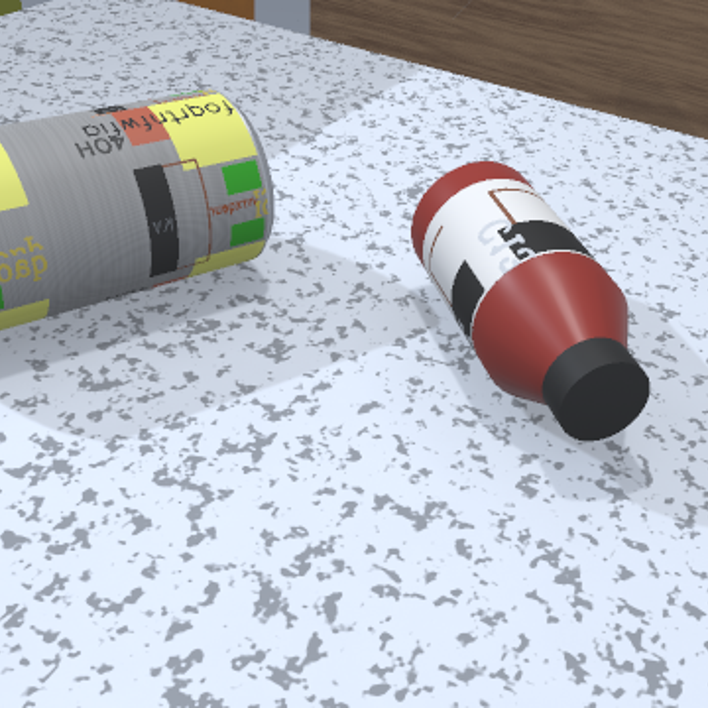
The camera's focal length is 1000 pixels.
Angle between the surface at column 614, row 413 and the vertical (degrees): 0
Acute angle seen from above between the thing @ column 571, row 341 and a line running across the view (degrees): 75
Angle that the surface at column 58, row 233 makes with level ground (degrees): 71
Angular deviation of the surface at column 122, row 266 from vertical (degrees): 12
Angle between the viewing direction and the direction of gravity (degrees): 54
